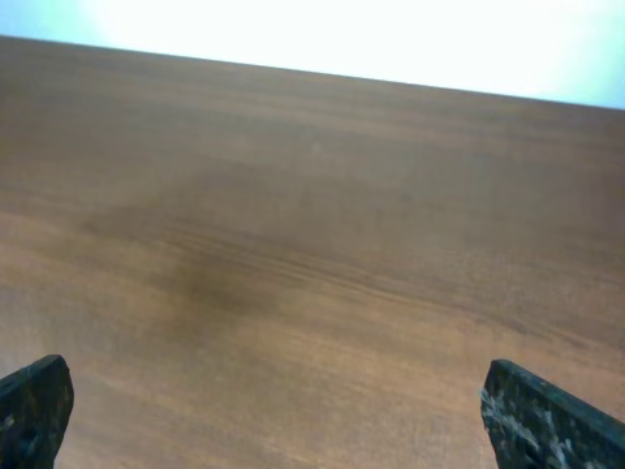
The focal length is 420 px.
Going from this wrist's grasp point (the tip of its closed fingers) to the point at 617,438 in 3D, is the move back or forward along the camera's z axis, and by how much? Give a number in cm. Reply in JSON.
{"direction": "back", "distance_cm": 3.0}

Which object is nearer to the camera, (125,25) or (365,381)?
(365,381)

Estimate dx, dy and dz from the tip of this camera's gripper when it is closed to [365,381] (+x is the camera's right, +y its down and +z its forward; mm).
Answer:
(58, 108, 322)

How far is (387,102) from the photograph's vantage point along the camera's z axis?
2.278ft

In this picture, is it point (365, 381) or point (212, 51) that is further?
point (212, 51)

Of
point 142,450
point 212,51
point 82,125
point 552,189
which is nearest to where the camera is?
point 142,450

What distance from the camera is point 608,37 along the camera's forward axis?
60.8 centimetres

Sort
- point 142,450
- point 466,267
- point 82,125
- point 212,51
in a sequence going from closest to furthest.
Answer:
point 142,450 < point 466,267 < point 82,125 < point 212,51

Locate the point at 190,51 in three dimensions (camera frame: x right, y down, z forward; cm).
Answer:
(-23.2, -34.8, 78.2)

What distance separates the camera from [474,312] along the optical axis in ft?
1.52

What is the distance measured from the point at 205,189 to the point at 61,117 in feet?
1.07

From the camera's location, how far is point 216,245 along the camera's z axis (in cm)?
51.7

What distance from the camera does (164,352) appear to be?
0.43 metres

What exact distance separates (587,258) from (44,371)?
562 millimetres

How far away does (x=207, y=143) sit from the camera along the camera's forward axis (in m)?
0.64

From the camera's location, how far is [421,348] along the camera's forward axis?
438mm

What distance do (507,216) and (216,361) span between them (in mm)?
390

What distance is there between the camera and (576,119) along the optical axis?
0.66 meters

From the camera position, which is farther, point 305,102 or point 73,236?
point 305,102

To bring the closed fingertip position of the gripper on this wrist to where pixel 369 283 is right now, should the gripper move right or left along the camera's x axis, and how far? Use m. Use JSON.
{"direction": "right", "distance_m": 0.070}

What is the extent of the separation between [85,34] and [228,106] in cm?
38.9

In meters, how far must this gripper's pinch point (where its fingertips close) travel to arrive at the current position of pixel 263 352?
0.35

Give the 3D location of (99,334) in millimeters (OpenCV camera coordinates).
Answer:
(-232, 109, 442)

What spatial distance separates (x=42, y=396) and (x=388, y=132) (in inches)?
24.43

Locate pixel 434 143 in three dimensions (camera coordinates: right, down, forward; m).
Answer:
(0.176, -0.132, 0.630)

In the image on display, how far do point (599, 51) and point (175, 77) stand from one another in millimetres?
666

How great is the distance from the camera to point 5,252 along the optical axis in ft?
1.67
